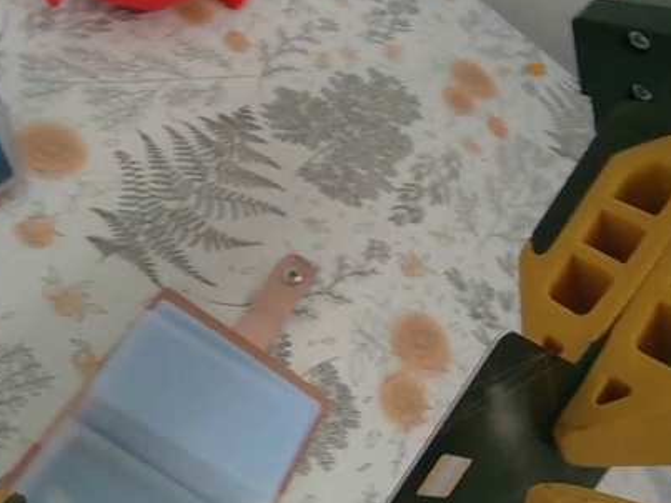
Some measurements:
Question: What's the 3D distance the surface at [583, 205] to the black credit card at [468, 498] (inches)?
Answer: Approx. 2.6 inches

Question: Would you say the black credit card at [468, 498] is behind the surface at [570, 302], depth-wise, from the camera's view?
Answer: Nope

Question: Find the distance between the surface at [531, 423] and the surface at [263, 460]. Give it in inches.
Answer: Approx. 7.6 inches

